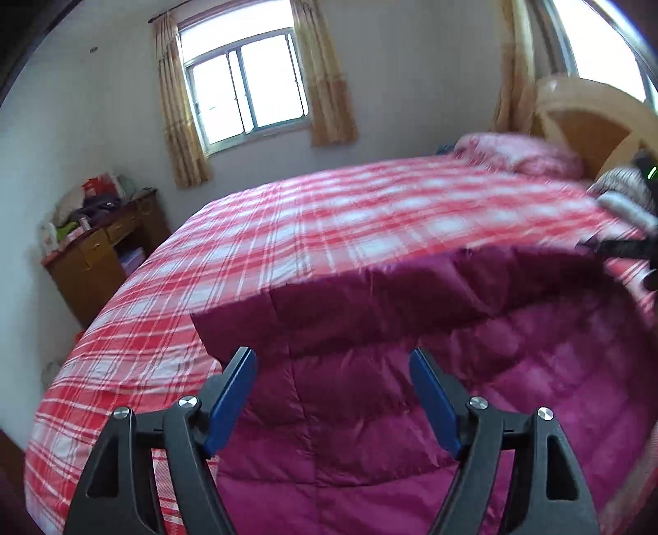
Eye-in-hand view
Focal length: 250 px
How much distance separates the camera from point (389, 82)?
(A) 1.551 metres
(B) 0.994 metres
A
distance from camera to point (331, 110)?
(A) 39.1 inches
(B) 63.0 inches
B
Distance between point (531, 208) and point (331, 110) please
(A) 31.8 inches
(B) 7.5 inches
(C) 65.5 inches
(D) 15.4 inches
C
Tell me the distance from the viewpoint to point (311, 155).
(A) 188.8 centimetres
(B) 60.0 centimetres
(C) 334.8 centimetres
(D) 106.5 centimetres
A
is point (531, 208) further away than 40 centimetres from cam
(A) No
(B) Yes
B
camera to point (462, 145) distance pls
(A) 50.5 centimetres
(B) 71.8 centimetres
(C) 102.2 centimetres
C
